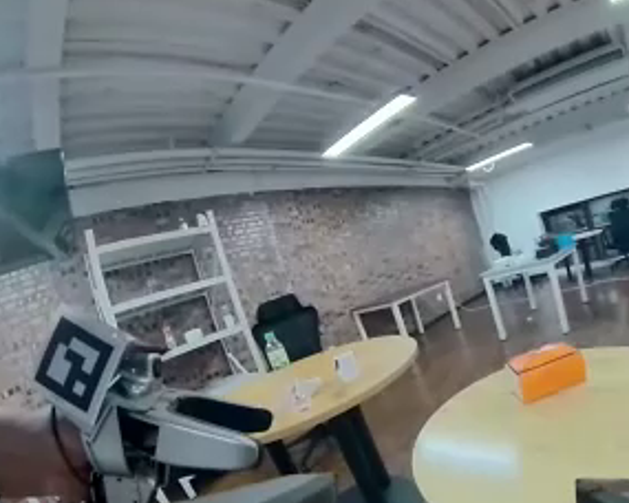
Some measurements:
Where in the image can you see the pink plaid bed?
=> I don't see any pink plaid bed in this image.
How far into the scene is the orange box, counting from the camera? Answer in feet.
=> It's about 1.6 ft away.
